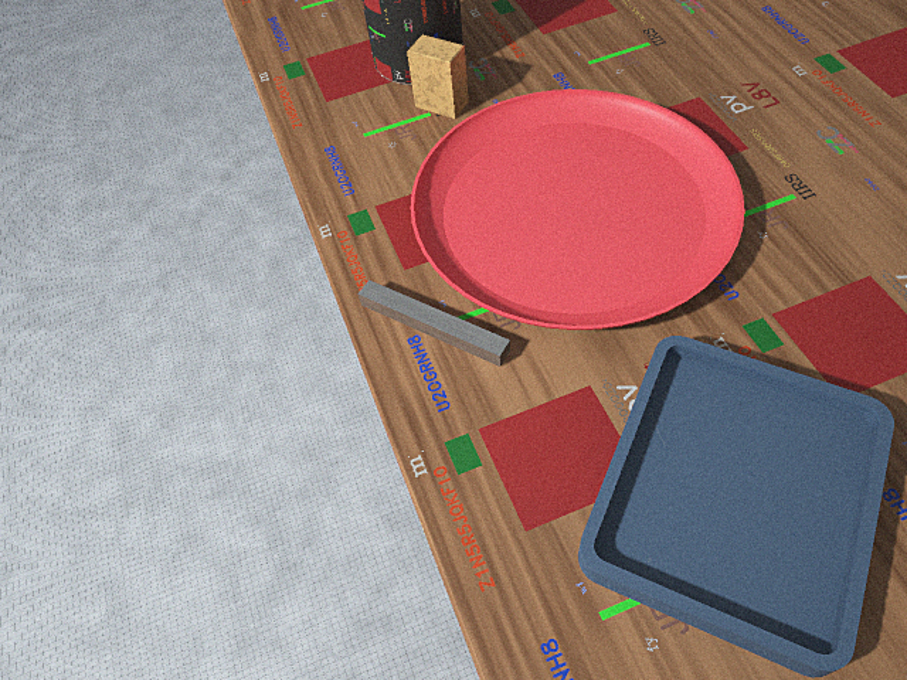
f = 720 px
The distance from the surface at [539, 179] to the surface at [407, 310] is 14.3 centimeters.
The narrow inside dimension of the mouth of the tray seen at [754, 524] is 11.0 centimeters.
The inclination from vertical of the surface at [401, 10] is 0°.
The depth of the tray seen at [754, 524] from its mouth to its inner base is 1.1 centimeters.
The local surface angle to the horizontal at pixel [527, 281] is 0°.
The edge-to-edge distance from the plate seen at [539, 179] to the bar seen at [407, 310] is 1.1 centimeters.
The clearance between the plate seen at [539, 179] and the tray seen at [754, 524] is 1.5 centimeters.
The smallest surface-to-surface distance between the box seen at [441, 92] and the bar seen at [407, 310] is 17.0 centimeters.
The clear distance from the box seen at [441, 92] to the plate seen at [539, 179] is 2.3 centimeters.
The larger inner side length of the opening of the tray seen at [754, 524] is 13.1 centimeters.
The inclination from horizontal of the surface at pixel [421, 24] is 90°.
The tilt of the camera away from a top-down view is 34°.
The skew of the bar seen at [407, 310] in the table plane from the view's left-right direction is 30°.
